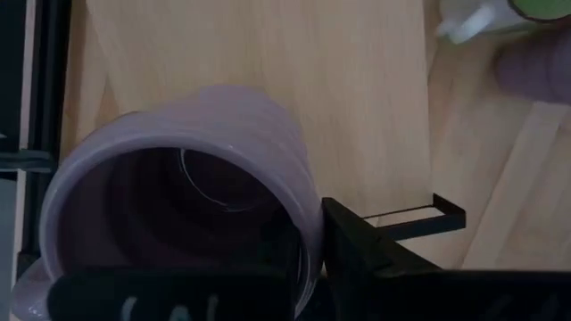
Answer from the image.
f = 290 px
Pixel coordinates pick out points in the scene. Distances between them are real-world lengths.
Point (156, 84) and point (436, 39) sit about 0.298 m from each other.
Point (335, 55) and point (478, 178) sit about 0.294 m from each other.
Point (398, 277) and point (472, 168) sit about 0.371 m from each other.
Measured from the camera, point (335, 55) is 0.171 m away.
